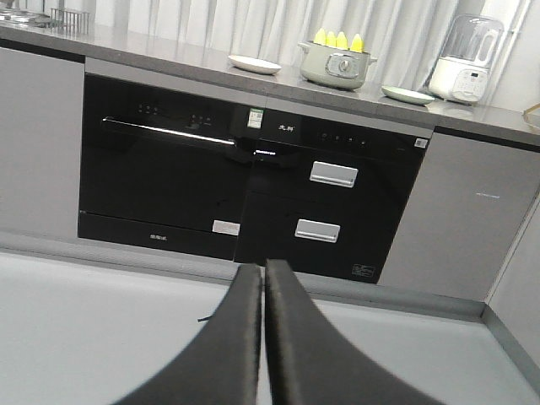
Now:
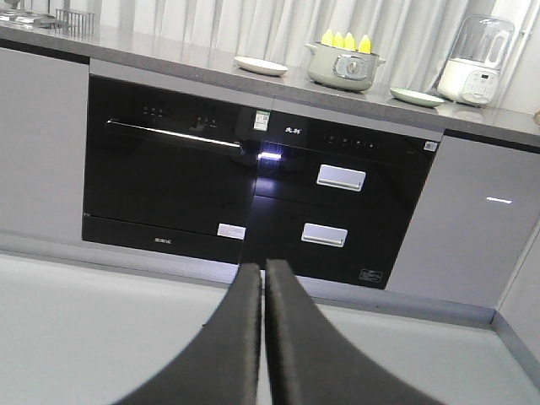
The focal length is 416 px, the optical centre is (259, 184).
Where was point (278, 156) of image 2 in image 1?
[272, 153]
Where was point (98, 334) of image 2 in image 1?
[95, 329]
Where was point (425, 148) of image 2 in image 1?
[416, 144]
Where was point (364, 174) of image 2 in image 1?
[356, 170]
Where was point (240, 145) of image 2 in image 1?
[234, 143]
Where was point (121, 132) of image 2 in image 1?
[117, 130]
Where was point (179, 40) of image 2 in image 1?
[173, 40]
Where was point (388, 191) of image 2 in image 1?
[380, 188]
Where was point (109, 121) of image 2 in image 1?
[104, 119]
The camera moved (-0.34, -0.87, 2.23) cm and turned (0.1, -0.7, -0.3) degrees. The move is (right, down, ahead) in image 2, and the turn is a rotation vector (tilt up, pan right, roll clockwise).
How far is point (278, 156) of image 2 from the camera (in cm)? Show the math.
In image 1: (272, 153)
Lens distortion: small
Corrected for the turn = (272, 153) rotated by (-0.1, 0.7, 0.3) degrees = (277, 154)
Parallax in y = 154 - 156 = -2 px, too small to triangulate
Estimated depth ≈ 143.9 cm
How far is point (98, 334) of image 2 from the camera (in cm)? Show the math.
In image 1: (95, 329)
Lens distortion: small
Corrected for the turn = (95, 329) rotated by (-0.1, 0.7, 0.3) degrees = (100, 328)
Parallax in y = 328 - 334 = -6 px, too small to triangulate
Estimated depth ≈ 129.0 cm
